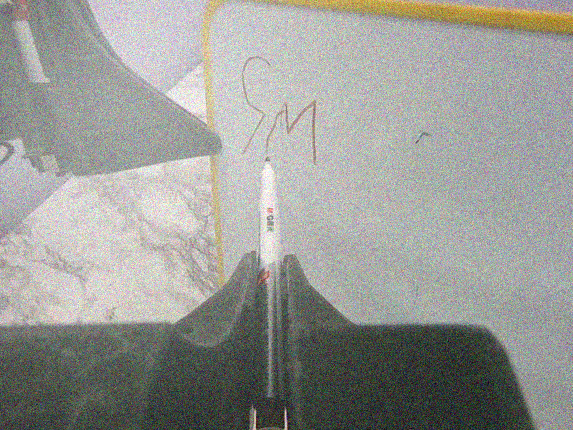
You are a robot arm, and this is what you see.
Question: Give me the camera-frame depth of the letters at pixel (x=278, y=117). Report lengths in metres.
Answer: 0.197m.

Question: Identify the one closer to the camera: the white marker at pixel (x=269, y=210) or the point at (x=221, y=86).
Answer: The white marker at pixel (x=269, y=210).

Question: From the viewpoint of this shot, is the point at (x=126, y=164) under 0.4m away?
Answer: Yes.

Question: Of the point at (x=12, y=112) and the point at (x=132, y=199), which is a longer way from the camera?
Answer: The point at (x=132, y=199).

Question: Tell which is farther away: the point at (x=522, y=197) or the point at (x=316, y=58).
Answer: The point at (x=316, y=58).

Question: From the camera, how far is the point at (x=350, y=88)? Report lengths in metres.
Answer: 0.164m.

